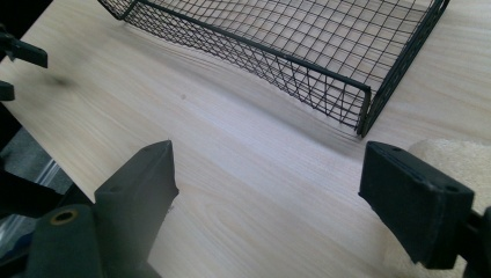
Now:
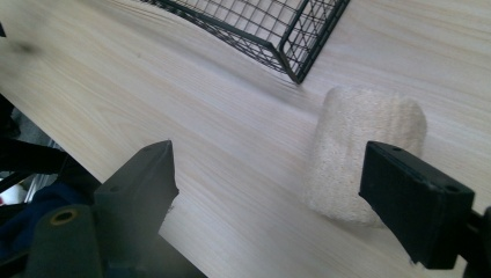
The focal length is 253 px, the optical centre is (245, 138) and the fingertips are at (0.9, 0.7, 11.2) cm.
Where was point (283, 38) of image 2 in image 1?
[383, 83]
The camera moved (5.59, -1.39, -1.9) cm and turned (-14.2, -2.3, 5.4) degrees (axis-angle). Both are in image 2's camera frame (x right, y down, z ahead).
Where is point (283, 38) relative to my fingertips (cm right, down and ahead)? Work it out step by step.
Same point in image 1: (383, 83)
Lens distortion: small
Without the rotation = (383, 83) rotated by (14.2, 2.3, -5.4) degrees = (402, -6)
Shift in x = 402 - 283 = 119 px
Pixels from centre = 402 - 245 = 157 px
Depth = (focal length * move right - pixels from centre * move ahead) / shift = (253 * 5.59 - 157 * (-1.9)) / 119 = (1414.27 - (-298.3)) / 119 = 1712.57 / 119 = 14.4 cm
Right of the camera = (x - centre x) * depth / focal length = (283 - 245) * 14.4 / 253 = 2.2 cm
Down from the camera = (y - centre y) * depth / focal length = (38 - 138) * 14.4 / 253 = -5.7 cm
Offset = (right, down, depth) - fingertips = (2.2, -5.7, 14.4) - (0.9, 0.7, 11.2) = (1.3, -6.4, 3.2) cm
Would the fingertips close on that exact spot? no
